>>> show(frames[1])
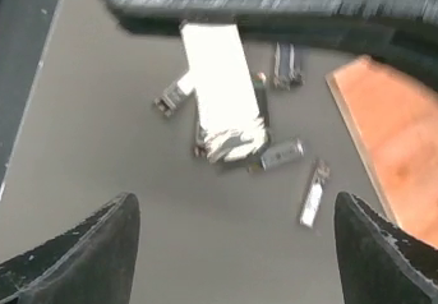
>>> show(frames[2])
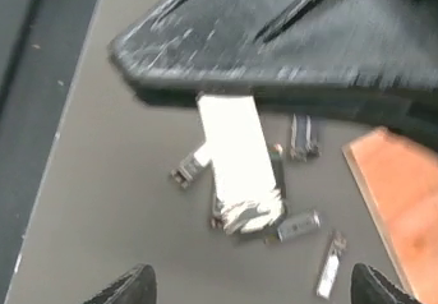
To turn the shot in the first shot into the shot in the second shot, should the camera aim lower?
no
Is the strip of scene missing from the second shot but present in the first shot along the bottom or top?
bottom
